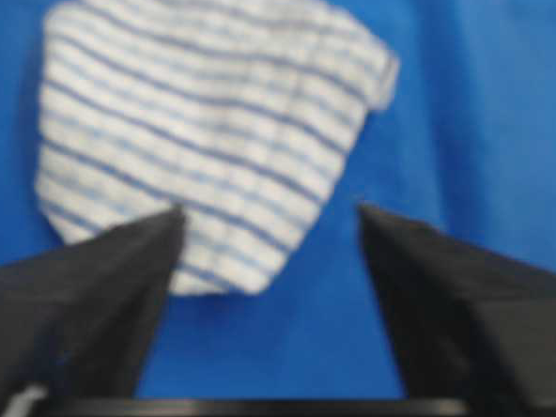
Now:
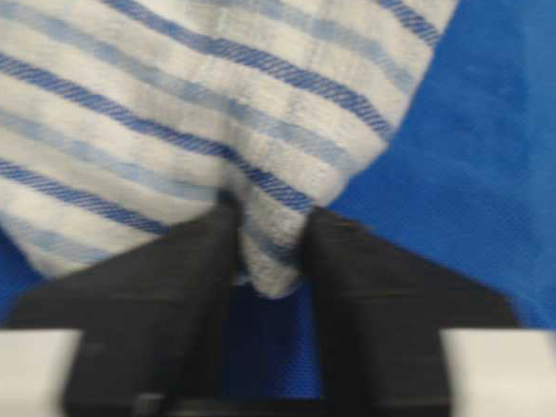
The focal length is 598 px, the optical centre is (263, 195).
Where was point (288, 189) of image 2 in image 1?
[259, 229]
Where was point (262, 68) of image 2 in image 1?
[245, 166]
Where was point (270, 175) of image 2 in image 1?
[249, 222]
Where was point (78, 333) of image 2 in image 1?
moved
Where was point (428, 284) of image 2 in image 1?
on the gripper
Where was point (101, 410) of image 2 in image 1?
on the gripper
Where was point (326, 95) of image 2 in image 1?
[279, 180]
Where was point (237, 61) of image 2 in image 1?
[231, 163]
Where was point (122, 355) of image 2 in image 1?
on the gripper
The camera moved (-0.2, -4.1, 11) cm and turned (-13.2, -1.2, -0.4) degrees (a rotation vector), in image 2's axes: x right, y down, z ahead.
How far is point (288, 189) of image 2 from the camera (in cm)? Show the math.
In image 1: (259, 229)
Lens distortion: small
Without the rotation = (259, 229) rotated by (13.2, 1.2, 0.4) degrees = (272, 90)
Disparity in y = 90 - 189 = -99 px
Pixels from centre = 90 - 195 = -105 px
Depth = (focal length * move down - pixels from centre * move ahead) / disparity = (598 * (-4.1) - (-105) * 11) / (-99) = (-2451.8 - (-1155)) / (-99) = -1296.8 / (-99) = 13.1 cm
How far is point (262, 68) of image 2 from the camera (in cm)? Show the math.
In image 1: (245, 166)
Lens distortion: small
Without the rotation = (245, 166) rotated by (13.2, 1.2, 0.4) degrees = (258, 24)
Disparity in y = 24 - 68 = -44 px
Pixels from centre = 24 - 195 = -171 px
Depth = (focal length * move down - pixels from centre * move ahead) / disparity = (598 * (-4.1) - (-171) * 11) / (-44) = (-2451.8 - (-1881)) / (-44) = -570.8 / (-44) = 13.0 cm
